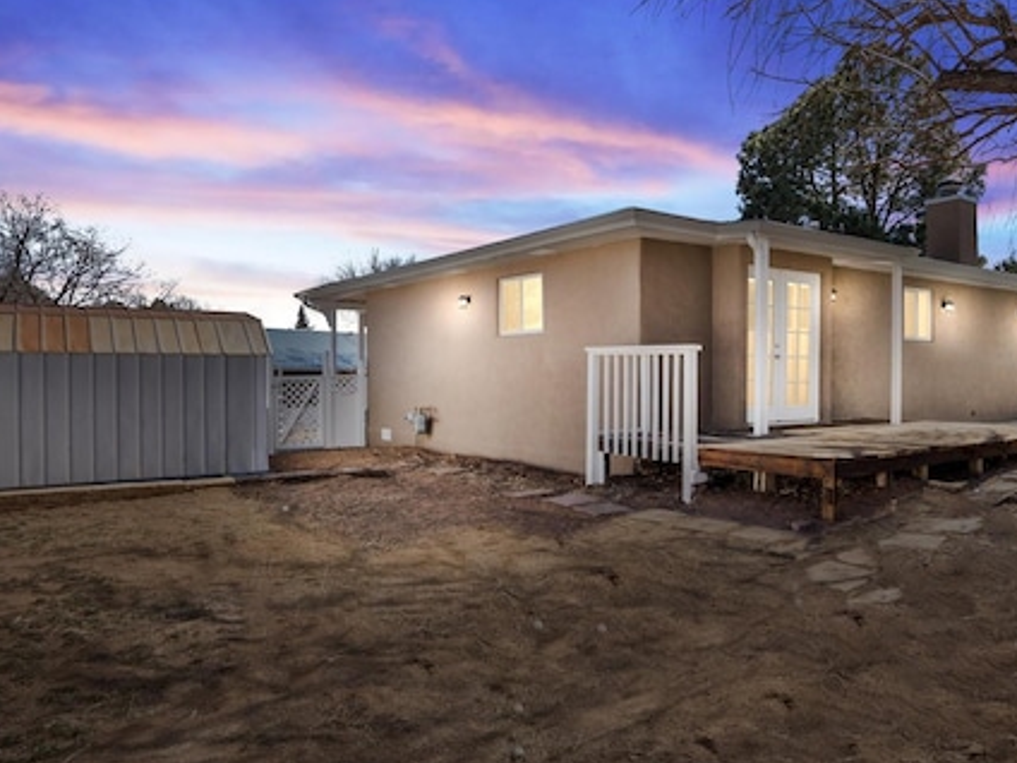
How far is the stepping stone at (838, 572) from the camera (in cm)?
463.1
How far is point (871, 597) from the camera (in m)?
4.15
